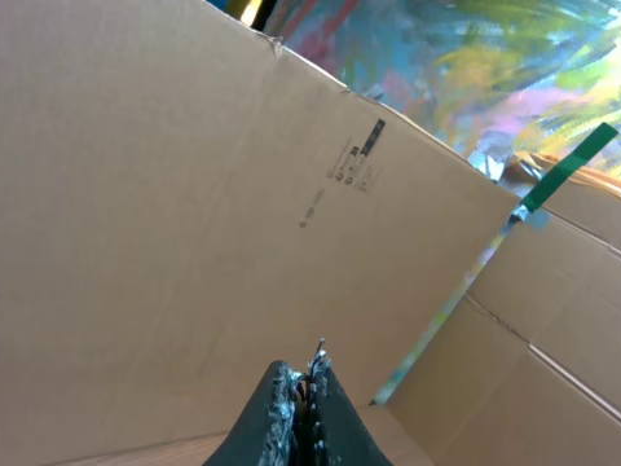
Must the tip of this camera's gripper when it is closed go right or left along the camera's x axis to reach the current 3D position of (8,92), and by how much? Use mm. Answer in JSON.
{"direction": "left", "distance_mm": 295}

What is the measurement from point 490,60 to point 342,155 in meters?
0.87

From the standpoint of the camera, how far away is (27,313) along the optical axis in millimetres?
534

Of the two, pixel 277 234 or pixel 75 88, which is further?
pixel 277 234

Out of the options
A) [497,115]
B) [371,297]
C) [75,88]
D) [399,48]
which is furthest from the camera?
[399,48]

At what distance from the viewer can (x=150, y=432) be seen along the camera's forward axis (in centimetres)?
78.8

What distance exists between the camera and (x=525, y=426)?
3.481 feet

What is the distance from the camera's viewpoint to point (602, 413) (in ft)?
3.14

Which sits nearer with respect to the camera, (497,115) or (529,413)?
(529,413)

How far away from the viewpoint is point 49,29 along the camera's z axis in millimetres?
400

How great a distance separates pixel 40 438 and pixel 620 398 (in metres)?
1.16

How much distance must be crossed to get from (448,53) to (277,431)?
1.54m

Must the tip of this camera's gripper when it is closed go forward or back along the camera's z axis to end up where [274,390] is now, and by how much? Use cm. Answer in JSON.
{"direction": "back", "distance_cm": 1.9}

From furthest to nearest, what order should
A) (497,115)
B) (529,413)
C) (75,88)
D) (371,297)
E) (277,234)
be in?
(497,115)
(529,413)
(371,297)
(277,234)
(75,88)

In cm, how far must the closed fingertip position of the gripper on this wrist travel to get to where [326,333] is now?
88.2

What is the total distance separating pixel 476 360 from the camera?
1178 mm

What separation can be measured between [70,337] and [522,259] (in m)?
1.07

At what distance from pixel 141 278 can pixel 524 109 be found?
1114 millimetres

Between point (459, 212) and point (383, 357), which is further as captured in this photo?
point (383, 357)

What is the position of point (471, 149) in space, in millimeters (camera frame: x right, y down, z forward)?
(492, -255, 1286)

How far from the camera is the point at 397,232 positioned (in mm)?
900

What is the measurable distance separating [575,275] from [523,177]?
0.29m

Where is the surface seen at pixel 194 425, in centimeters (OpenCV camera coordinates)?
(-23.7, 39.3, 85.2)

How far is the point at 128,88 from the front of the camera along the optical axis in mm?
466

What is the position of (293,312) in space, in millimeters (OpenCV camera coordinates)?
(-35, 159, 843)

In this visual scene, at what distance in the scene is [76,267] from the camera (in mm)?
538

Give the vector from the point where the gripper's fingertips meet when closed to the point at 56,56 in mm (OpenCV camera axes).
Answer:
(-252, -211, 319)
